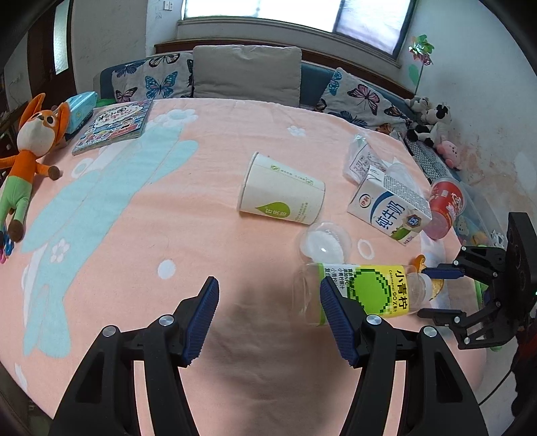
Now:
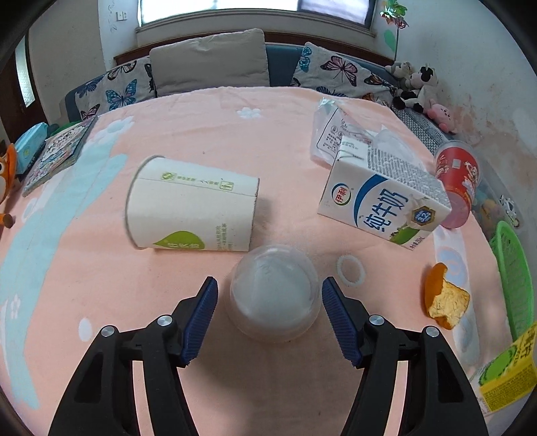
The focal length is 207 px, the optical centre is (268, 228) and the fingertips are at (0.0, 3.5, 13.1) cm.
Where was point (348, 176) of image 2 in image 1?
[371, 190]
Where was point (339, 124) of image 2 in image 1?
[366, 155]
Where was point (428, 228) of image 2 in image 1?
[416, 230]
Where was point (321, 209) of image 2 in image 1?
[350, 208]
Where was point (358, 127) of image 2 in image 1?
[377, 158]
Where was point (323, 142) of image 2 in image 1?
[354, 165]
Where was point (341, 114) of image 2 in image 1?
[368, 147]
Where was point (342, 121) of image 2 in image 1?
[368, 153]
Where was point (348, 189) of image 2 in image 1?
[370, 198]
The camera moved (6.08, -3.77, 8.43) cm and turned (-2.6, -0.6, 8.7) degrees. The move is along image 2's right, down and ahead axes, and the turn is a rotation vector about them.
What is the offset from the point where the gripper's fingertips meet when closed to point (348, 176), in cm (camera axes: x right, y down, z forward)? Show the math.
In image 1: (371, 190)
Lens distortion: too large to triangulate
Estimated depth ~ 14.1 cm
Right of the camera ~ 5.9 cm
Down from the camera ~ -3.8 cm
From the fingertips = (right, down, depth) - fingertips = (5.9, -3.8, 14.1) - (0.0, 3.5, 13.1) = (5.9, -7.3, 1.0) cm
Between the fingers? no
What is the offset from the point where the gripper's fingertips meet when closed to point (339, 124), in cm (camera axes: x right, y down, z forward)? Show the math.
In image 1: (366, 155)
Lens distortion: too large to triangulate
Estimated depth ~ 20.7 cm
Right of the camera ~ 8.3 cm
Down from the camera ~ -11.9 cm
From the fingertips = (right, down, depth) - fingertips = (8.3, -11.9, 20.7) - (0.0, 3.5, 13.1) = (8.3, -15.4, 7.6) cm
Between the fingers? no
